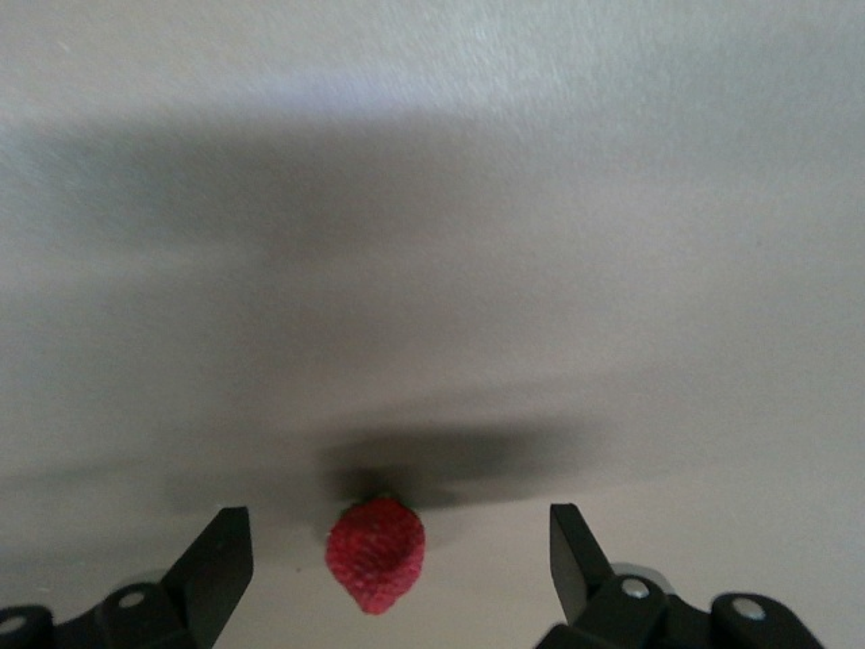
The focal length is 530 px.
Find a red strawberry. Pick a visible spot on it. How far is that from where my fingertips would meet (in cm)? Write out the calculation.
Where the fingertips would meet: at (401, 517), depth ≈ 16.4 cm
Red strawberry: at (376, 544), depth ≈ 16.2 cm
Forward = object depth − fingertip depth = 16.2 − 16.4 = -0.2 cm
Right of the fingertips ≈ -0.8 cm
Down from the fingertips ≈ 0.8 cm
Total distance = √(forward² + right² + down²) = √((-0.2)² + (-0.8)² + 0.8²) = 1.1 cm
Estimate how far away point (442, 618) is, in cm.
20.1
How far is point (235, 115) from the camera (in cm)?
13.1
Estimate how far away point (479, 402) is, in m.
0.168
